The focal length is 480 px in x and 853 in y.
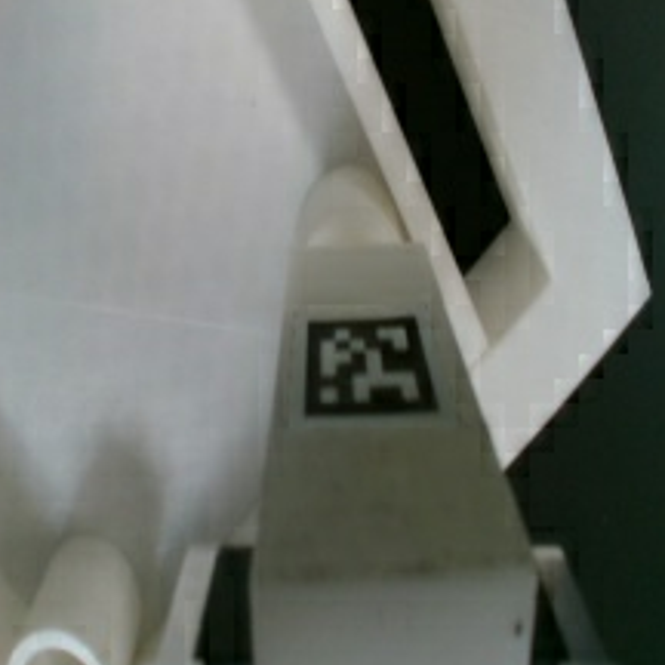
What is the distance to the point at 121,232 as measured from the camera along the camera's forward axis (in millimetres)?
144

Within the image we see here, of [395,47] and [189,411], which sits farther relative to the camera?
[189,411]

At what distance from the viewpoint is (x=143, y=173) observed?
0.459ft

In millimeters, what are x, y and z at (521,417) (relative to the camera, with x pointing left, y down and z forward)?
(-51, 13, 131)

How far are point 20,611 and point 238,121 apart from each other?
125mm

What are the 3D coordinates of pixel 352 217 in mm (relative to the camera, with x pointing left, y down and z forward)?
(-5, -16, 122)

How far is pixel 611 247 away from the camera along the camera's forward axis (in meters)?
0.12

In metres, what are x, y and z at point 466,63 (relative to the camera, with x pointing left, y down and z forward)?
(-0.033, -0.037, 0.118)

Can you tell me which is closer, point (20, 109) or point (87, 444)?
point (20, 109)

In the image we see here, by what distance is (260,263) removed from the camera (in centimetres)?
14.7

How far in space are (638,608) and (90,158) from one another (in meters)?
0.21

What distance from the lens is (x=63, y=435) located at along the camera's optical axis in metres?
0.16

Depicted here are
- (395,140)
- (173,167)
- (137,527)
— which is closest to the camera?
(395,140)

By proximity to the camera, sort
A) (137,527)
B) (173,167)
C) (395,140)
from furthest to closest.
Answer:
(137,527)
(173,167)
(395,140)

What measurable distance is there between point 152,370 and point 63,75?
53 millimetres

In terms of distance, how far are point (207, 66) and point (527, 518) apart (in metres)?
0.14

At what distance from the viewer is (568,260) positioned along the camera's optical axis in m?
0.12

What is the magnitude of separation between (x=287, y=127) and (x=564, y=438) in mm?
111

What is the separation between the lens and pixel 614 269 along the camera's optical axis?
0.403 ft

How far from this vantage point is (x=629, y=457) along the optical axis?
6.70 inches

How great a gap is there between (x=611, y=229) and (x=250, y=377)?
0.10 metres

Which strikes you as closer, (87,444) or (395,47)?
(395,47)

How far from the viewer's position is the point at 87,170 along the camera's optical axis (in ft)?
0.46
